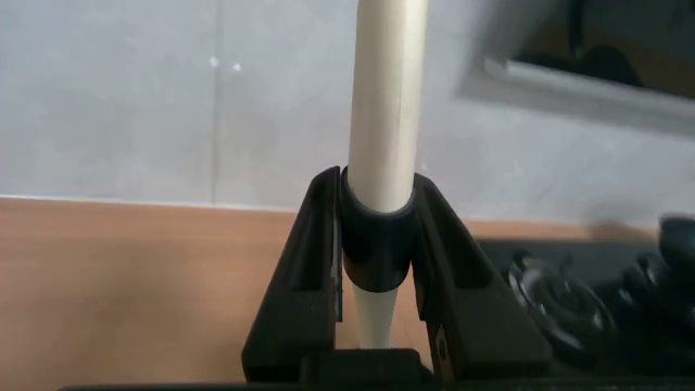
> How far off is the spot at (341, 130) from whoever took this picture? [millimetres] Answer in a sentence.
Along the camera's viewing axis, the spot at (341, 130) is 652 mm out.
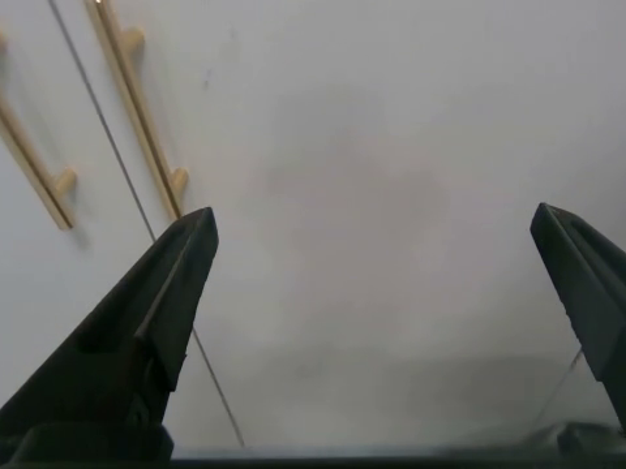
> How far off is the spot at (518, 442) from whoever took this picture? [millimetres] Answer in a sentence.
Along the camera's viewing axis, the spot at (518, 442) is 576 mm out.
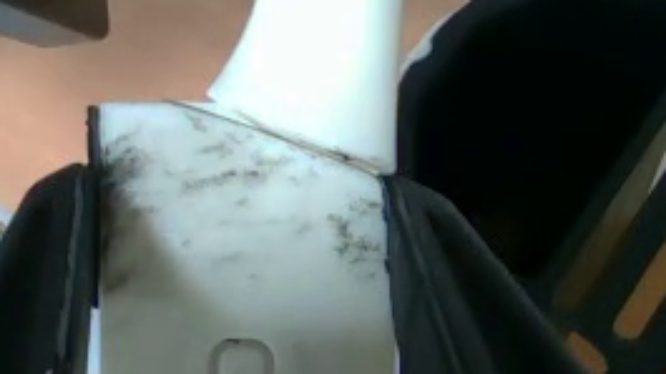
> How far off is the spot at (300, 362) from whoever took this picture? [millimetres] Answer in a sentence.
Along the camera's viewing axis, the spot at (300, 362) is 129 mm out.
